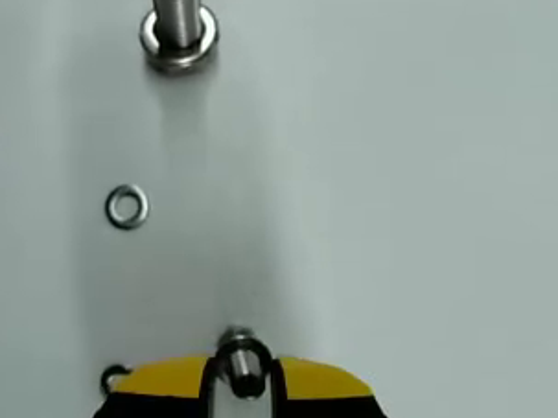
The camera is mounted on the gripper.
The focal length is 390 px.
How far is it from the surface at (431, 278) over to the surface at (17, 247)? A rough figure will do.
roughly 0.19 meters
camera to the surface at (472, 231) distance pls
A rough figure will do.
Its depth is about 0.18 meters.
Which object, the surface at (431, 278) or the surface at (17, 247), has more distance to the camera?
Farther: the surface at (431, 278)
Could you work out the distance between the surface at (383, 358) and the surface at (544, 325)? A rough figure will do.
About 0.11 meters, straight-line.
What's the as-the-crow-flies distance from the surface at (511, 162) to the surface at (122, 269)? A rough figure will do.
Straight line: 0.20 meters.
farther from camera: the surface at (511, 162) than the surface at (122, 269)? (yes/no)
yes
